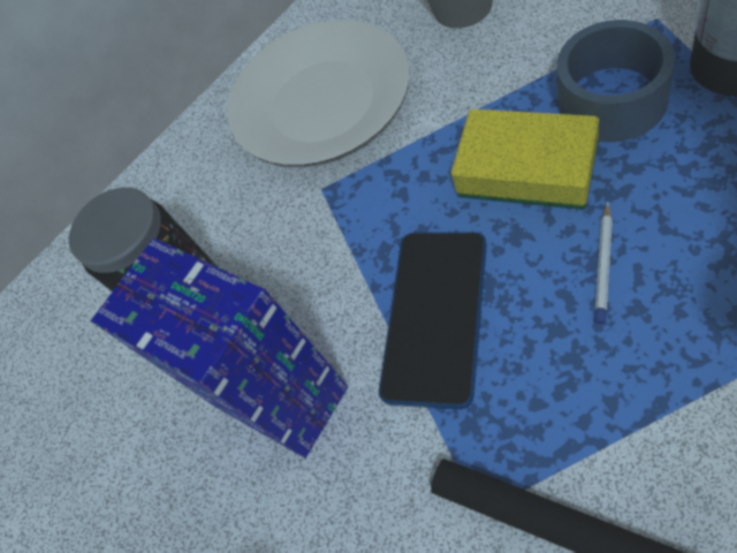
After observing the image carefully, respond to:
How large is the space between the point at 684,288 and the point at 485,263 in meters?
0.151

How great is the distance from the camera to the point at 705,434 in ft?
1.476

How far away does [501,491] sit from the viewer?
17.52 inches

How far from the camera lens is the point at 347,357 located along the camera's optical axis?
1.801 ft

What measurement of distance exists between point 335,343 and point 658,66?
35.6 cm

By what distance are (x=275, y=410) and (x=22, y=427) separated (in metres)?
0.275

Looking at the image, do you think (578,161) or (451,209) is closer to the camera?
(578,161)

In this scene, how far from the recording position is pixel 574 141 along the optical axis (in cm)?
54.8

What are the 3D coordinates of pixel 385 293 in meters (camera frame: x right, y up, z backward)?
(0.014, -0.014, -0.568)

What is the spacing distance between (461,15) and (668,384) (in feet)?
1.330

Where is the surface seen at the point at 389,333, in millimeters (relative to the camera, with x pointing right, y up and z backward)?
(17, -45, -540)

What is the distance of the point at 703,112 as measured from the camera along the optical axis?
0.569 meters

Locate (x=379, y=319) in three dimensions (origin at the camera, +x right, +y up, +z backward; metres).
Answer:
(0.009, -0.035, -0.558)

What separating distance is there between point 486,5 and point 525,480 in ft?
1.502

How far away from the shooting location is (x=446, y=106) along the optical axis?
0.647m

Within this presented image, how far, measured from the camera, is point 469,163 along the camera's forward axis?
0.565 m

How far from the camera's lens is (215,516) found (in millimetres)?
516

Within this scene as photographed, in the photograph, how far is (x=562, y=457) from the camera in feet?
1.535

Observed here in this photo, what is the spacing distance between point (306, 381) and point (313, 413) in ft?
0.119
